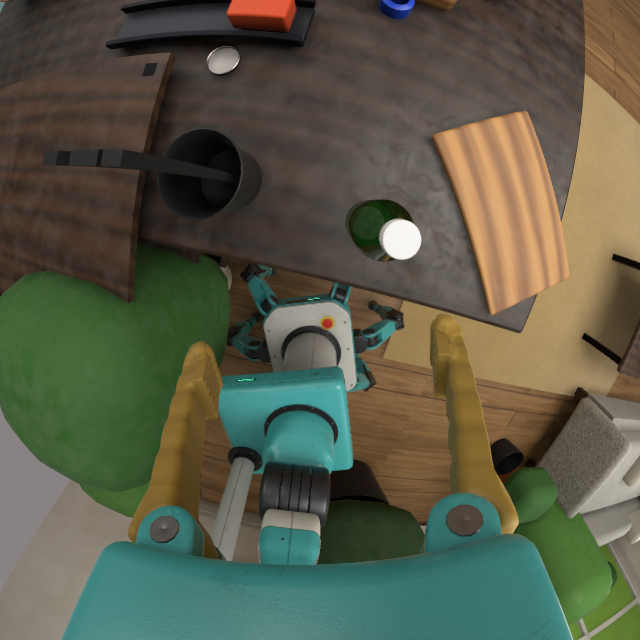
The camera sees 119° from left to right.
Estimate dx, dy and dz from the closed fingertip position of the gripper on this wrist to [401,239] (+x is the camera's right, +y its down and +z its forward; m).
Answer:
(0.067, -0.086, 0.067)

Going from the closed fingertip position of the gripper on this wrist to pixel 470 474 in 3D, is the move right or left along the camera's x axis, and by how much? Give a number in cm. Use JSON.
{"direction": "right", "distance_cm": 4.1}

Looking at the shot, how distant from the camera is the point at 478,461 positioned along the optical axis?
0.074m

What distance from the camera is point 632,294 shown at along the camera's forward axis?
131.9 centimetres

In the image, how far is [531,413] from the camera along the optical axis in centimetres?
167.6

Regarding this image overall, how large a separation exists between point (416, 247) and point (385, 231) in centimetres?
3.0

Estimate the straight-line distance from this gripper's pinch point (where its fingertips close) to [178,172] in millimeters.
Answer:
176

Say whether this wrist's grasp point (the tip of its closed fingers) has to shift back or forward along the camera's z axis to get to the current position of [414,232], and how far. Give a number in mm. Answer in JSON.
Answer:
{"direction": "forward", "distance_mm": 64}

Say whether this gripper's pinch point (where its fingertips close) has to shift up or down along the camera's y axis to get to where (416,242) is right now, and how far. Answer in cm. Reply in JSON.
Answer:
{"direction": "up", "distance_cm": 8.4}

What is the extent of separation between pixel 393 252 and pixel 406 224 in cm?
2.6

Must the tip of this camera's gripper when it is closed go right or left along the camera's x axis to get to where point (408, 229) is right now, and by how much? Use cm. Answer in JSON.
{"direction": "right", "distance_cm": 7.2}

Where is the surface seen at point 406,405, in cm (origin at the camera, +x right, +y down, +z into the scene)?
(48.6, 48.1, 163.5)

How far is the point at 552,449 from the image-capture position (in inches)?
59.84

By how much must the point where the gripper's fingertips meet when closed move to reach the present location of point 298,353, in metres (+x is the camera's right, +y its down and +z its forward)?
(-0.063, 0.077, 0.705)

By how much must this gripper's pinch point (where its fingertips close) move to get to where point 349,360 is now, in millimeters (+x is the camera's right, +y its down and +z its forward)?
(102, 122, 884)

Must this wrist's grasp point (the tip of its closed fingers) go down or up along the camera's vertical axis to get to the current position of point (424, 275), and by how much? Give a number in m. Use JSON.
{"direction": "up", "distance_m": 0.091}

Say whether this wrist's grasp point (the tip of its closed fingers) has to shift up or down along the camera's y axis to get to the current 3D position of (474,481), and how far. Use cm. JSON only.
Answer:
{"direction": "down", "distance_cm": 2.5}

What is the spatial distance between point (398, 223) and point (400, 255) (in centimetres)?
2.7

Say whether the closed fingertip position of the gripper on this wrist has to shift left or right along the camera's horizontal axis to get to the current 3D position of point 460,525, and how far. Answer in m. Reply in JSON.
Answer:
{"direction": "right", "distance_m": 0.031}

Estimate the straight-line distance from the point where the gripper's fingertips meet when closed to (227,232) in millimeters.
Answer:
353
